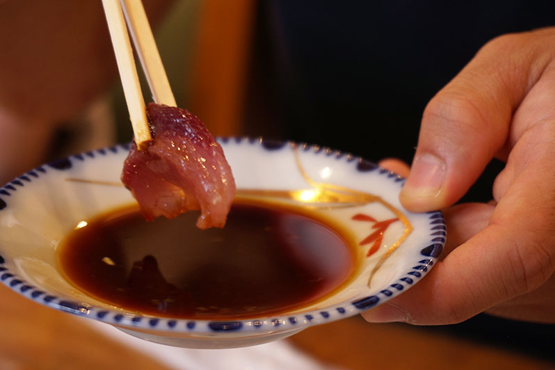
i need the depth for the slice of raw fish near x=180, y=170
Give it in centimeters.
Looks like 18.8 cm.
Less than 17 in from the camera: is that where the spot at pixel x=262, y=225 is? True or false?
True
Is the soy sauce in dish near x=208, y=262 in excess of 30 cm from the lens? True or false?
False
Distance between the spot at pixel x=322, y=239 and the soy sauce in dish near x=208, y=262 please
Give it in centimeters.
They're about 3.1 cm apart.
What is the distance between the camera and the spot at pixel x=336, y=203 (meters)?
About 0.224 m.
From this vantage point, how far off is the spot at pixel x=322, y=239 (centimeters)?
I'd say 21.1 cm.
